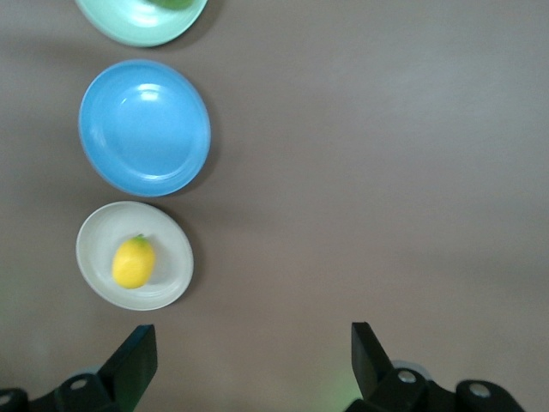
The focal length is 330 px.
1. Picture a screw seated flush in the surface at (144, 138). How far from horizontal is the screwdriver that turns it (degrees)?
89
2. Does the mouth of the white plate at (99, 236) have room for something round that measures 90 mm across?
yes
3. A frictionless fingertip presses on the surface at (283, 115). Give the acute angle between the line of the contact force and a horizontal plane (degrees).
90
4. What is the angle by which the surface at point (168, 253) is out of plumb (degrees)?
84
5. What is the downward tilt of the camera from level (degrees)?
74
